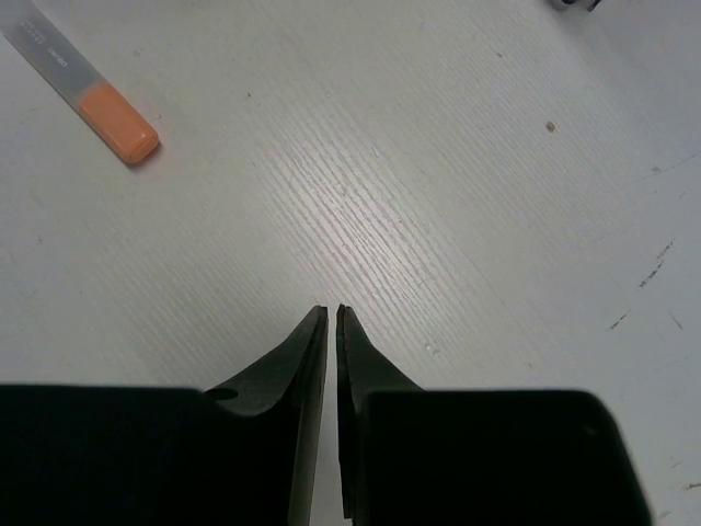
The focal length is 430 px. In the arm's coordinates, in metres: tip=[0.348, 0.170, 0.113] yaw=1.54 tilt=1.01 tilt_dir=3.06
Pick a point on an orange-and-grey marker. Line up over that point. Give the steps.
Orange-and-grey marker: at (47, 49)
Going straight down, the gripper lands at: (326, 319)
Gap right in the picture ~ -0.157 m
Gap up in the picture ~ 0.146 m
Picture right, in the arm's axes = (cos(yaw), sin(yaw)) = (cos(1.54), sin(1.54)) = (0.031, 1.000)
Picture up, in the arm's axes = (-sin(yaw), cos(yaw)) = (-1.000, 0.031)
Move = gap right * picture right + gap up * picture up = -0.157 * (0.031, 1.000) + 0.146 * (-1.000, 0.031) = (-0.151, -0.152) m
Goal = tip + move = (0.348, 0.170) + (-0.151, -0.152) = (0.197, 0.018) m
Length of the move = sqrt((-0.151)**2 + (-0.152)**2) = 0.214 m
Lined up to begin with (within 0.02 m)? 0.214 >= 0.02, so no
